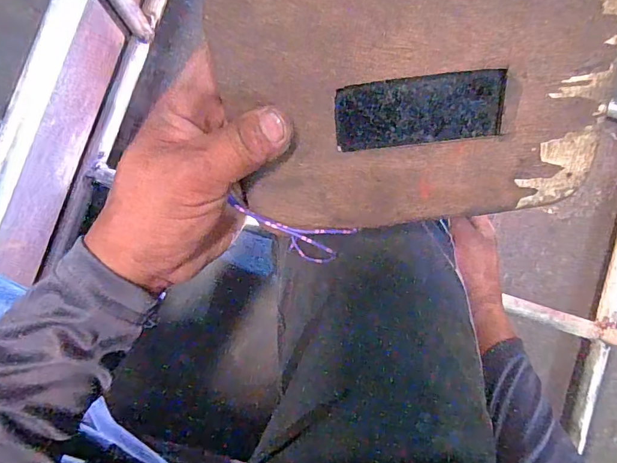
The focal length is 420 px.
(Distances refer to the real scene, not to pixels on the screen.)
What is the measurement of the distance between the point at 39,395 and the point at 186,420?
1.309 feet

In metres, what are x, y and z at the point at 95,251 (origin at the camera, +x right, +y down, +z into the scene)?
(-0.106, 0.009, 0.217)

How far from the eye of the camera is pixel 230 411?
594 mm

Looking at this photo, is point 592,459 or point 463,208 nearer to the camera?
point 463,208

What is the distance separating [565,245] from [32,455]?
66.9 centimetres

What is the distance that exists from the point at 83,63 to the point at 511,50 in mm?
470

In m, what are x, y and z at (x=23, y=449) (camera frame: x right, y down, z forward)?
(-0.139, 0.106, 0.222)

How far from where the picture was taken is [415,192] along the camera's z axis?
253mm

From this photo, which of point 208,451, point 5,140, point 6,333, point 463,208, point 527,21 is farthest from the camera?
point 208,451

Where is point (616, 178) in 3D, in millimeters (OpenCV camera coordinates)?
(479, -84, 618)

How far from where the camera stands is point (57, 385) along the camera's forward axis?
223 mm

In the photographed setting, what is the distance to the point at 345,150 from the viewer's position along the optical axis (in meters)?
0.239

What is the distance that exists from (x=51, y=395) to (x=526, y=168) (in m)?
0.287

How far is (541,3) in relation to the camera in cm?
19.1

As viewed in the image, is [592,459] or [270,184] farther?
[592,459]

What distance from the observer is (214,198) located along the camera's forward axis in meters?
0.214

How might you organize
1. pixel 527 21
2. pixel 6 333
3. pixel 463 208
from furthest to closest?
pixel 463 208
pixel 6 333
pixel 527 21

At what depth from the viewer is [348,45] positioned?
20.4 cm

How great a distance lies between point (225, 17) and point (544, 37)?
0.523 ft

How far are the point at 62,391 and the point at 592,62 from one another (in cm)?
32.6

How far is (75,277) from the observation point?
219 millimetres

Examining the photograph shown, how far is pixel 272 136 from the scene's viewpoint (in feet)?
0.696
